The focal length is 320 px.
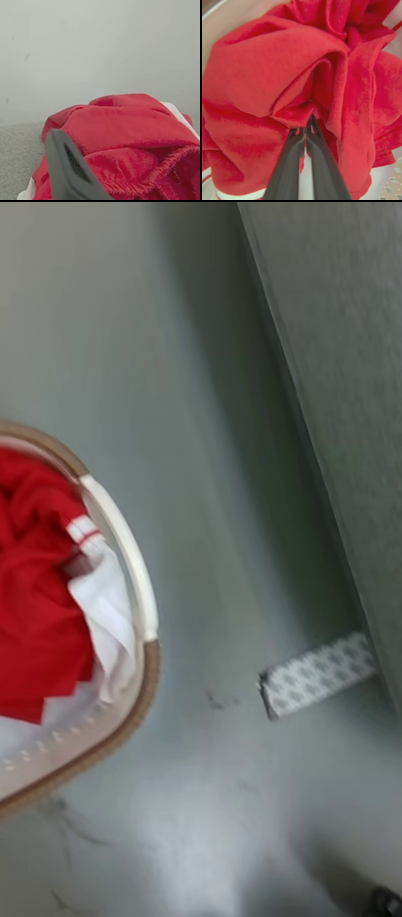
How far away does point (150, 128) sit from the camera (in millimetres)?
242

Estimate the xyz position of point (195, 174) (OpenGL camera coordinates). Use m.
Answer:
(0.059, -0.049, -0.235)

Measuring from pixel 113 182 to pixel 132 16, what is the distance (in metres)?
0.508

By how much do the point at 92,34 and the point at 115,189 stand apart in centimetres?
47.8

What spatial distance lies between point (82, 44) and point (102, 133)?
1.399 ft

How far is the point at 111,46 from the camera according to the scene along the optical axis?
2.241ft

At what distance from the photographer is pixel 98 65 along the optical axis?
0.690m

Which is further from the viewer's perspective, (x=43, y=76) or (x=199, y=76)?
(x=199, y=76)

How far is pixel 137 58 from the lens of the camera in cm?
72.4

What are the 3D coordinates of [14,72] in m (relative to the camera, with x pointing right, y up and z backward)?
(-0.161, 0.054, -0.607)

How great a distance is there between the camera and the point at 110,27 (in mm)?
660

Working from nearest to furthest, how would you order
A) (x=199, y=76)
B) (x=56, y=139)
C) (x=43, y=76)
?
(x=56, y=139) → (x=43, y=76) → (x=199, y=76)

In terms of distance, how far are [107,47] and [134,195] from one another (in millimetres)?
494

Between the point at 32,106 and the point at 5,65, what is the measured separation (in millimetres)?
112

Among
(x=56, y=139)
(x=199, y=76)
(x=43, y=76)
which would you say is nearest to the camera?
(x=56, y=139)

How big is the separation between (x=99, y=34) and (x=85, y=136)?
43.5 centimetres

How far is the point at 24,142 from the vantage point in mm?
351

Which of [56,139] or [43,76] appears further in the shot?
[43,76]

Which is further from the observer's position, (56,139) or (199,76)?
(199,76)

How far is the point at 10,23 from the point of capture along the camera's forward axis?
0.559 metres

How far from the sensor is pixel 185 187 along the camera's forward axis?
23.9 centimetres

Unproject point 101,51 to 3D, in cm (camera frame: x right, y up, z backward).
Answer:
(0.1, 9.6, -67.9)

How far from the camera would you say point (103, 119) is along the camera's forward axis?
10.18 inches
